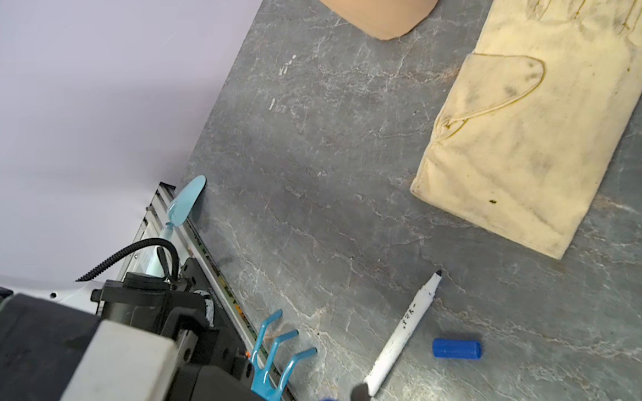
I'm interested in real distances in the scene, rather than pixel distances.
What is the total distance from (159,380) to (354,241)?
11.50 inches

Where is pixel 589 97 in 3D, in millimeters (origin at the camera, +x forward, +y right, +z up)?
(266, 192, 68)

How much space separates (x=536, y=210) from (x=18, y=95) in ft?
2.256

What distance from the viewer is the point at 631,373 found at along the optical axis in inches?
8.49

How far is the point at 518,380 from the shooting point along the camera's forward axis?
25.3 cm

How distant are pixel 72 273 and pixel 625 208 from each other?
0.845 metres

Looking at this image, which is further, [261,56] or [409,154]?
[261,56]

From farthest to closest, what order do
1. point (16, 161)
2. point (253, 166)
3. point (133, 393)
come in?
point (16, 161) → point (253, 166) → point (133, 393)

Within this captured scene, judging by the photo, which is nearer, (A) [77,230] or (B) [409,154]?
(B) [409,154]

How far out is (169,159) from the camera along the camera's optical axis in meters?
0.721

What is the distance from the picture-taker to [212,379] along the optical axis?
0.539ft

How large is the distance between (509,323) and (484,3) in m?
0.269

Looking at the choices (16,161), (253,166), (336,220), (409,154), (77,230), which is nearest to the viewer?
(409,154)

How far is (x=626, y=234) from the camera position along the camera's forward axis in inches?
9.25

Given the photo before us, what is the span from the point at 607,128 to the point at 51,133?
28.25 inches

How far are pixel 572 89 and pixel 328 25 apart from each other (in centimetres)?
31.8

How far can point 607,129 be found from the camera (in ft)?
0.827

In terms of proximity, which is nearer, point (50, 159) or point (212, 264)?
point (212, 264)

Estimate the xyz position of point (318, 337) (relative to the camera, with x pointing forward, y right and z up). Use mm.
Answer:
(380, -2, -134)

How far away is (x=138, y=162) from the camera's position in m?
0.694

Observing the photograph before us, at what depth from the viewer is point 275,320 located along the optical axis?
42.8cm

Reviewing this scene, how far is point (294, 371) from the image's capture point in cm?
39.1

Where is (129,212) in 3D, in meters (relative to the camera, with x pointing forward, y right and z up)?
(0.730, -0.375, -0.023)
